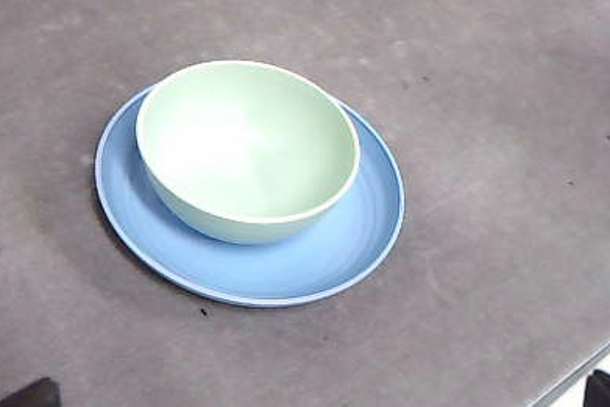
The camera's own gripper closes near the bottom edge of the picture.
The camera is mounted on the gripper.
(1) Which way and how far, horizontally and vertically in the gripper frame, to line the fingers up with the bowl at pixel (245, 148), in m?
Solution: 0.057 left / 0.054 down
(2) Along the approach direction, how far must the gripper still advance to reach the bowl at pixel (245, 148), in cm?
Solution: 38.1
